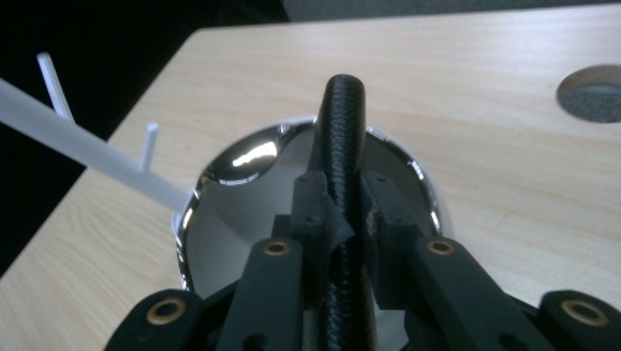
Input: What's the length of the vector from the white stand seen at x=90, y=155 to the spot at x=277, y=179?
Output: 0.149 m
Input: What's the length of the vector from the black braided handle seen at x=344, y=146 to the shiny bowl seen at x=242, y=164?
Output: 0.055 m
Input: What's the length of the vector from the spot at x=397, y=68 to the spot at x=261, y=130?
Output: 0.198 m
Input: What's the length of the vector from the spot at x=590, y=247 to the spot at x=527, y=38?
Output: 0.172 m
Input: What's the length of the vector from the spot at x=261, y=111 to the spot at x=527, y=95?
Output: 0.247 m
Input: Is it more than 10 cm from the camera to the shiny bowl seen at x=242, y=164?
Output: yep
